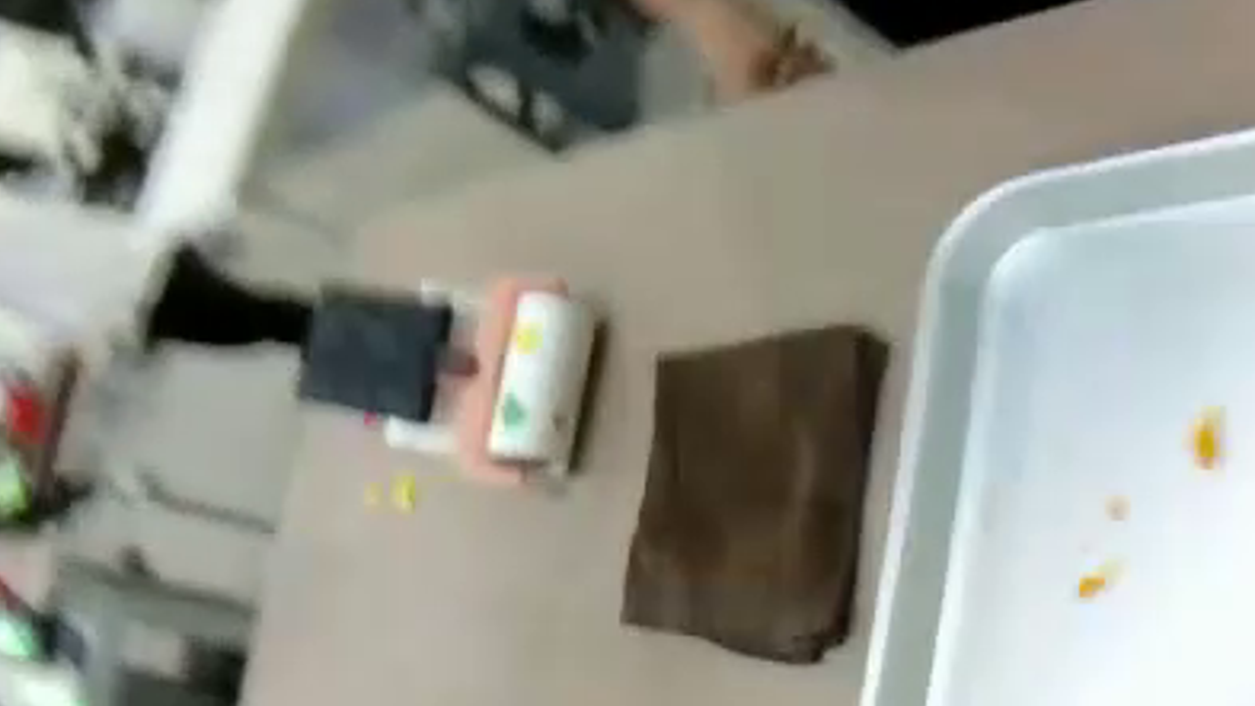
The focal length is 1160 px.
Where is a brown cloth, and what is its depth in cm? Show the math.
Position in the image: (761, 426)
Edges: (730, 646), (774, 337)
Size in the image = √((774 − 730)² + (646 − 337)²) = 312 px
Physical size ≈ 16.0 cm
Depth = focal length × physical size ÷ size in the image = 1160 × 16.0 ÷ 312 = 59.5 cm
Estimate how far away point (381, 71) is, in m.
3.628
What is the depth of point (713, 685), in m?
0.577
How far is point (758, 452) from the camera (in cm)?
58.3
